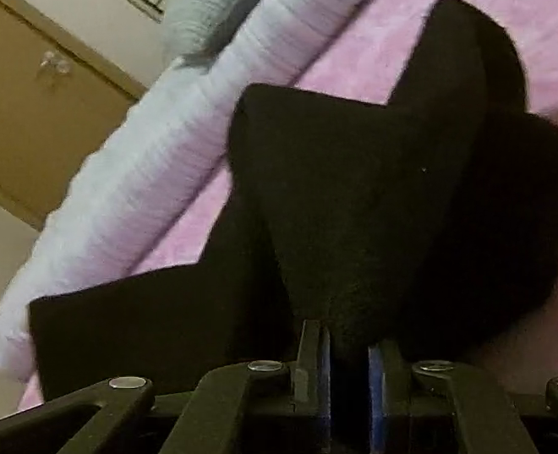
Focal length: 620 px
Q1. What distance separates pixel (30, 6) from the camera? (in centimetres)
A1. 223 cm

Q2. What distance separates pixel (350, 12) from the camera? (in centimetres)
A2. 80 cm

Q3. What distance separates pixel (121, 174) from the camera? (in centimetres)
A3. 101 cm

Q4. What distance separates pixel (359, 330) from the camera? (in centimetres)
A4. 12 cm

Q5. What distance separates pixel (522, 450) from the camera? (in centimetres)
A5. 7 cm

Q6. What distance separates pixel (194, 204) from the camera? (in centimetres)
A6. 94 cm

